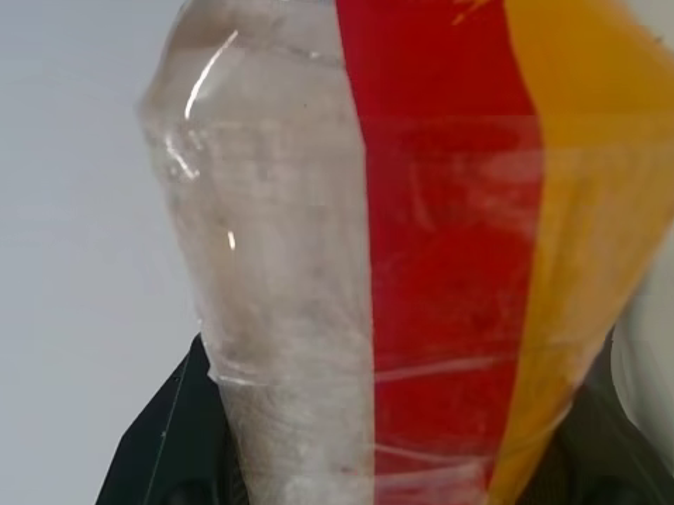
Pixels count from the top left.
Q1. What's the z-distance of the surface at (172, 414) from the camera in centimeters?
A1. 6.9 cm.

Q2. For this image, determine the depth of the surface at (166, 460). In centimeters, please.
A2. 6.2 cm.

Q3. If I'm looking through this camera, how far away is the surface at (179, 390) in centimeters?
A3. 7.3 cm.

